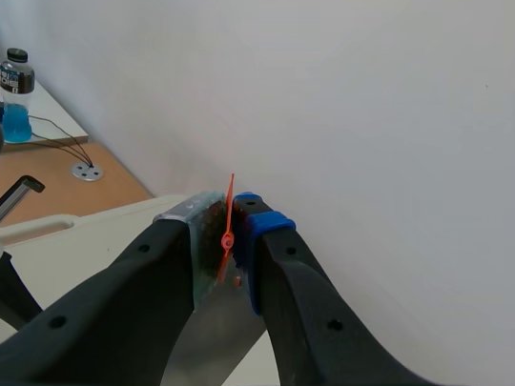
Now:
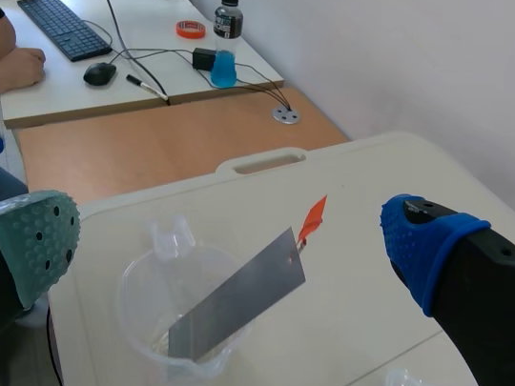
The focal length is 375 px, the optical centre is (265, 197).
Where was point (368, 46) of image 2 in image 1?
[161, 112]
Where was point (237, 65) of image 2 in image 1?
[34, 118]
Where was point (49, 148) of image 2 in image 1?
out of view
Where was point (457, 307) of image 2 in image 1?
on the gripper
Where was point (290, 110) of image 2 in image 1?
[92, 166]
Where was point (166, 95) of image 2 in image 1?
out of view
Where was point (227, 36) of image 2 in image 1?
[15, 91]
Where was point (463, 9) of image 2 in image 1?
[228, 91]
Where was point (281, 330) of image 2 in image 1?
out of view
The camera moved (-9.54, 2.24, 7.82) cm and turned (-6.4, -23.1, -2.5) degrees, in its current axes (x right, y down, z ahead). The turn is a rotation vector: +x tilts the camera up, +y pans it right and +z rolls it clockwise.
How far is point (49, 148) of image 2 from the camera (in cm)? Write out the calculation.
Same point in image 1: out of view, so can't triangulate
Depth by eye ~ 74.2 cm
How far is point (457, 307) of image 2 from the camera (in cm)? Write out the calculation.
Same point in image 1: it moves with the camera, so can't triangulate
Depth by eye ~ 8.5 cm
